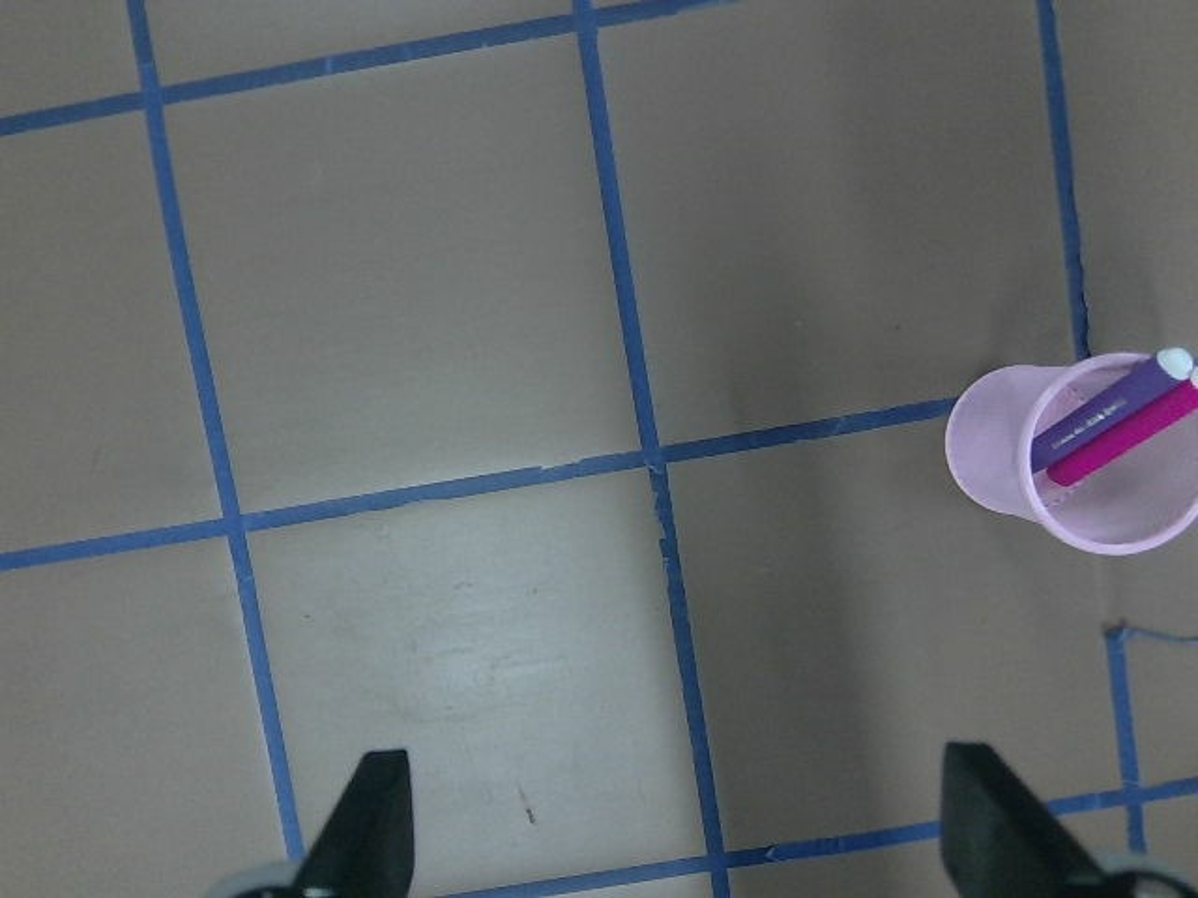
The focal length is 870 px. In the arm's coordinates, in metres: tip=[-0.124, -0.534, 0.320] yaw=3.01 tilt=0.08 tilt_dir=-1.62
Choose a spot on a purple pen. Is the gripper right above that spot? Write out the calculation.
Purple pen: pixel (1170, 365)
Where the gripper would land: (635, 535)
Offset right in the picture ≈ 0.232 m
Offset up in the picture ≈ 0.083 m
Picture right, in the arm's axes = (cos(yaw), sin(yaw)) = (cos(3.01), sin(3.01)) = (-0.991, 0.131)
Picture up, in the arm's axes = (-sin(yaw), cos(yaw)) = (-0.131, -0.991)
Move = offset right × picture right + offset up × picture up = 0.232 × (-0.991, 0.131) + 0.083 × (-0.131, -0.991) = (-0.241, -0.052) m
New position = tip + move = (-0.124, -0.534) + (-0.241, -0.052) = (-0.365, -0.586) m
Distance to move = √((-0.241)² + (-0.052)²) = 0.247 m
Lined up (within 0.02 m)? 0.247 ≥ 0.02, so no
